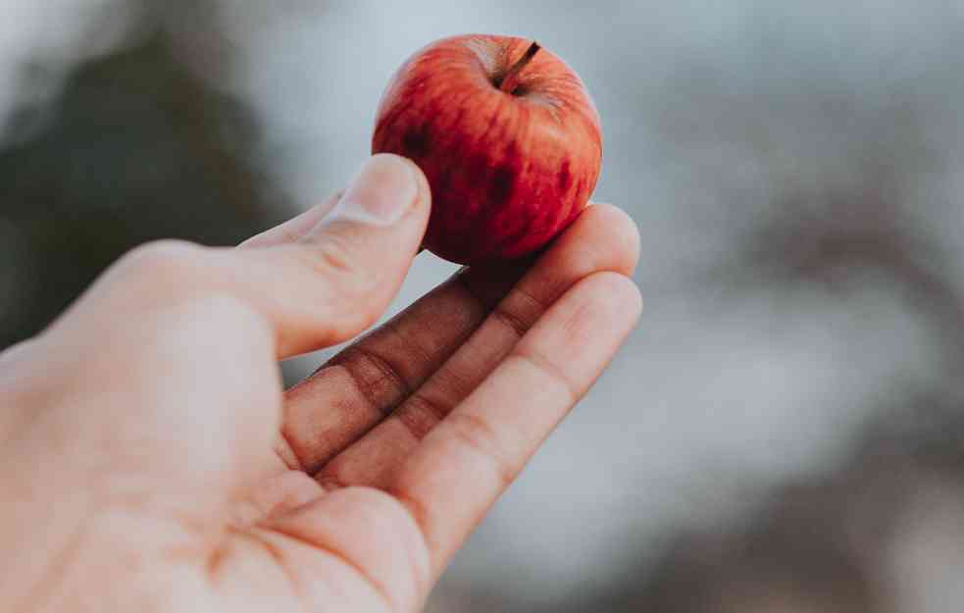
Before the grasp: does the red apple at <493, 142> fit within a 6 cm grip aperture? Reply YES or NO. YES.
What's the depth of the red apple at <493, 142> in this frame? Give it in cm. Approx. 23.7 cm.
